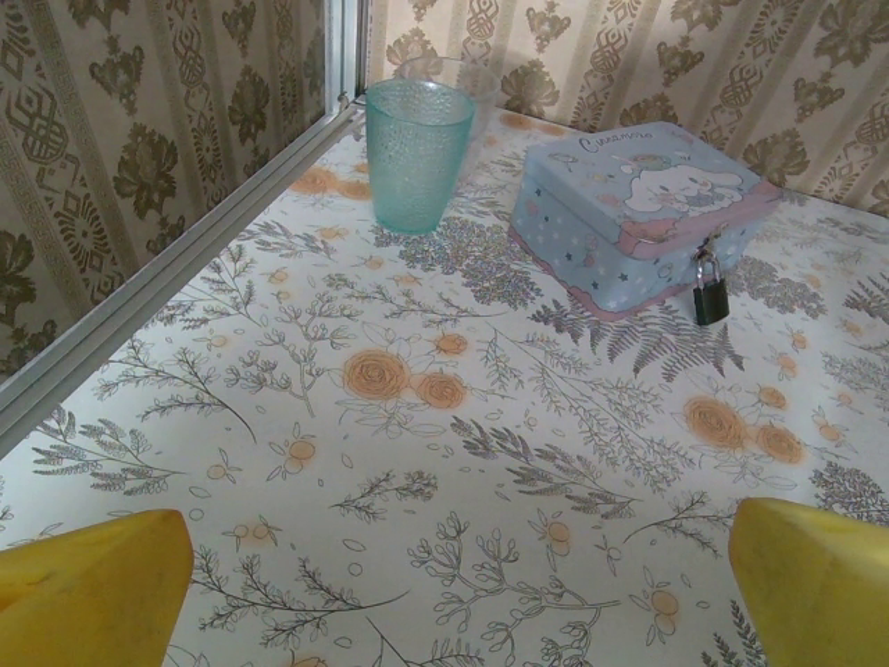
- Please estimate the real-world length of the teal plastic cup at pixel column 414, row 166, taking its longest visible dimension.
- Approximately 112 mm.
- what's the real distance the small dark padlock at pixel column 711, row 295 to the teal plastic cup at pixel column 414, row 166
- Approximately 238 mm.
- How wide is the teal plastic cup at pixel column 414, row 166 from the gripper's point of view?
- Approximately 67 mm.
